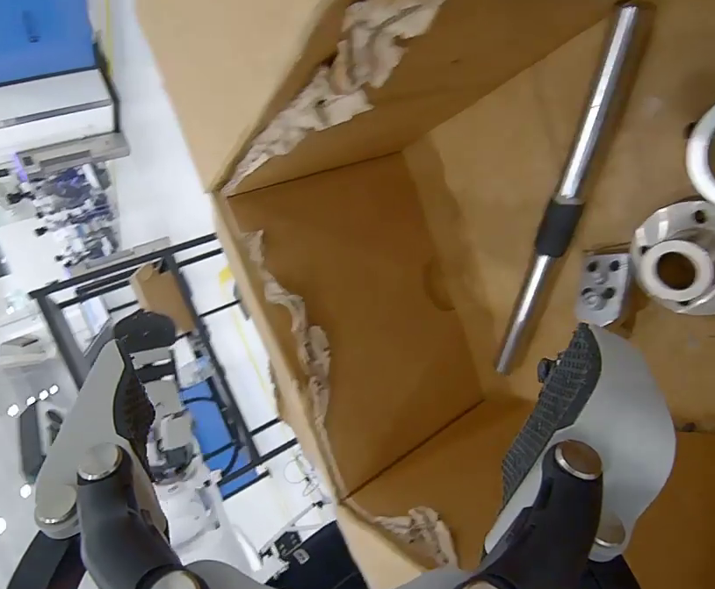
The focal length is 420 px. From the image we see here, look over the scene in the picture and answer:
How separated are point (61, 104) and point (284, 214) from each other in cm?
429.2

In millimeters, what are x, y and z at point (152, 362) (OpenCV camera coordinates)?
(-199, 65, 387)

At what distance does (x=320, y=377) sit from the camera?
1.008 feet

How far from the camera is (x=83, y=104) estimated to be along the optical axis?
3539 mm

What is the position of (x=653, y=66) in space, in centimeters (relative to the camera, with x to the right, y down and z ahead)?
(13.8, -10.8, 19.5)

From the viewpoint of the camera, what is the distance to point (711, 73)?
17.6 cm

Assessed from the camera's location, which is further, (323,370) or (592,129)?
(323,370)

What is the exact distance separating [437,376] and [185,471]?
270 millimetres

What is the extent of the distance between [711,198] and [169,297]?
1.327m

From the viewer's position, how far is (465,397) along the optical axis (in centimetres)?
37.0

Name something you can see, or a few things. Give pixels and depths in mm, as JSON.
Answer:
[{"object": "rod", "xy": [581, 175], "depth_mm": 234}, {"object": "small drilled block", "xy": [607, 284], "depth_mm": 239}]

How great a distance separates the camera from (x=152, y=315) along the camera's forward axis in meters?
0.383

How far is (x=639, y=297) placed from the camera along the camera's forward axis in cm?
23.9

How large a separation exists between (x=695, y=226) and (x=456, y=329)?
202mm

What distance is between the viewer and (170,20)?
19.6cm

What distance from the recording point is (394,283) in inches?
13.77
